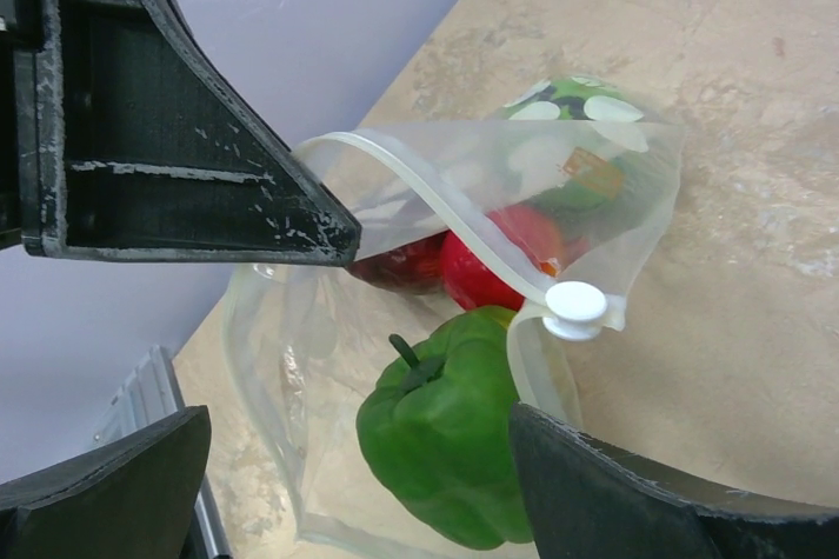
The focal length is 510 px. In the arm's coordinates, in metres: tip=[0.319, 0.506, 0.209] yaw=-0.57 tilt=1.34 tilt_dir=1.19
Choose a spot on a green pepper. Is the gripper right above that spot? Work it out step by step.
Green pepper: at (434, 411)
Where the gripper would land: (450, 449)
Gap right in the picture ~ -0.002 m
Gap up in the picture ~ 0.014 m
Picture right, in the arm's axes = (cos(yaw), sin(yaw)) = (cos(-0.57), sin(-0.57)) = (0.842, -0.540)
Picture up, in the arm's axes = (-sin(yaw), cos(yaw)) = (0.540, 0.842)
Move = gap right * picture right + gap up * picture up = -0.002 * (0.842, -0.540) + 0.014 * (0.540, 0.842) = (0.006, 0.013) m
New position = tip + move = (0.319, 0.506) + (0.006, 0.013) = (0.325, 0.519) m
Distance to move = sqrt(0.006**2 + 0.013**2) = 0.014 m
Lined up (within 0.02 m)? 0.014 < 0.02, so yes
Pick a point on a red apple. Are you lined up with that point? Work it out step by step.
Red apple: at (403, 270)
Where the gripper would land: (450, 449)
Gap right in the picture ~ -0.059 m
Gap up in the picture ~ 0.137 m
Picture right, in the arm's axes = (cos(yaw), sin(yaw)) = (cos(-0.57), sin(-0.57)) = (0.842, -0.540)
Picture up, in the arm's axes = (-sin(yaw), cos(yaw)) = (0.540, 0.842)
Move = gap right * picture right + gap up * picture up = -0.059 * (0.842, -0.540) + 0.137 * (0.540, 0.842) = (0.024, 0.147) m
New position = tip + move = (0.319, 0.506) + (0.024, 0.147) = (0.343, 0.653) m
Distance to move = sqrt(0.024**2 + 0.147**2) = 0.149 m
Lined up (within 0.02 m)? 0.149 >= 0.02, so no
